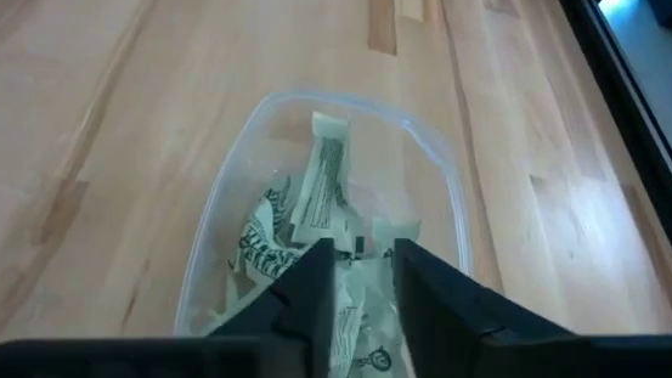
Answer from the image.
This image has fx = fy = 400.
estimated depth of point (3, 323): 13.9 cm
measured depth of point (230, 140): 20.7 cm
viewer distance to point (371, 332): 14.6 cm
